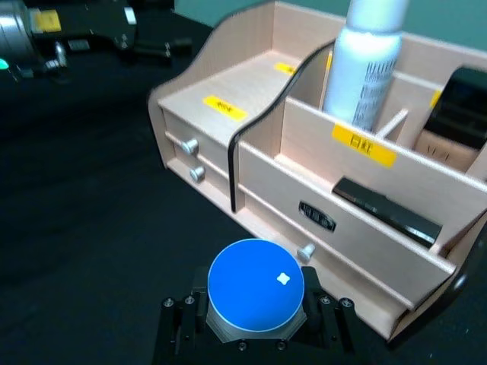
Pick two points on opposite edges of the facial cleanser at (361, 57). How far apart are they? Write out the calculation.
Real size ~ 4.3 cm
Edges: (333, 49), (393, 67)
Size in pixels = sqrt((393 - 333)**2 + (67 - 49)**2) = 63 px
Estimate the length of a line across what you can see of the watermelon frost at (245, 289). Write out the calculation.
Real size ~ 4.7 cm
Edges: (207, 291), (305, 288)
Size in pixels = sqrt((305 - 207)**2 + (291 - 288)**2) = 98 px
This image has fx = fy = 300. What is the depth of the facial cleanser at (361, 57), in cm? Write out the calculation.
Distance = focal length * real size / size in pixels = 300 * 4.3 / 63 = 20.5 cm
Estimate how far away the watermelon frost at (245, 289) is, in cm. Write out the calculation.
Distance = focal length * real size / size in pixels = 300 * 4.7 / 98 = 14.4 cm
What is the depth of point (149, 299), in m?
0.239
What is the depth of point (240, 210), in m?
0.292
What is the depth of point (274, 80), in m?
0.317
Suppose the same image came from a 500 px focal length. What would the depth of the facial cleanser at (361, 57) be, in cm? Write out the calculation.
Distance = focal length * real size / size in pixels = 500 * 4.3 / 63 = 34.1 cm
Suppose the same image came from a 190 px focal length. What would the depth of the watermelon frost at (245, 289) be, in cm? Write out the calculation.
Distance = focal length * real size / size in pixels = 190 * 4.7 / 98 = 9.1 cm
